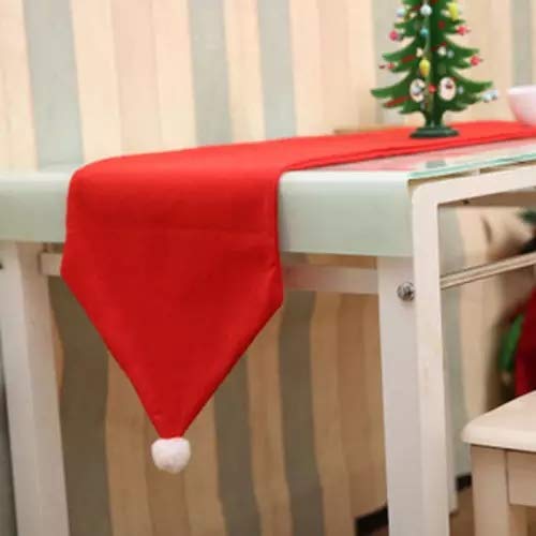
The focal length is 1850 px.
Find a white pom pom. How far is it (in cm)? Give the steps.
Position in the image: (170, 453)
Edges: (152, 455), (190, 453)
Size in pixels = √((190 - 152)² + (455 - 453)²) = 38 px
Actual size ≈ 5.8 cm
Depth = focal length × actual size / size in pixels = 1850 × 5.8 / 38 = 282.4 cm
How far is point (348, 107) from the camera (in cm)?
398.0
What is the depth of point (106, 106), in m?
3.44
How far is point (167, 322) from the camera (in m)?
2.87
